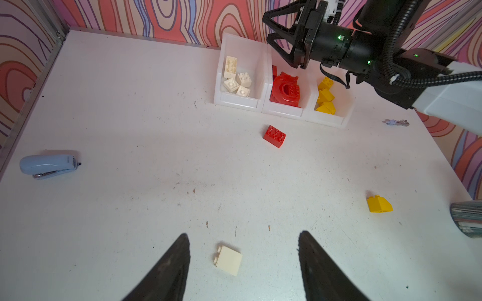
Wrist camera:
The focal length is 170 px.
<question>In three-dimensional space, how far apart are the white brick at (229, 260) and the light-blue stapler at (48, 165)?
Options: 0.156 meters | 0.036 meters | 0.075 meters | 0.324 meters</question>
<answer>0.324 meters</answer>
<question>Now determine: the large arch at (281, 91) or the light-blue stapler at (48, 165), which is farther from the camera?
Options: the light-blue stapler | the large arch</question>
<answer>the large arch</answer>
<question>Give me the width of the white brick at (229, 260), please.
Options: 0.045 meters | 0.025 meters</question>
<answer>0.045 meters</answer>
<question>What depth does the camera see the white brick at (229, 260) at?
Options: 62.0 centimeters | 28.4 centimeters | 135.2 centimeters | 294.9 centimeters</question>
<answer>28.4 centimeters</answer>
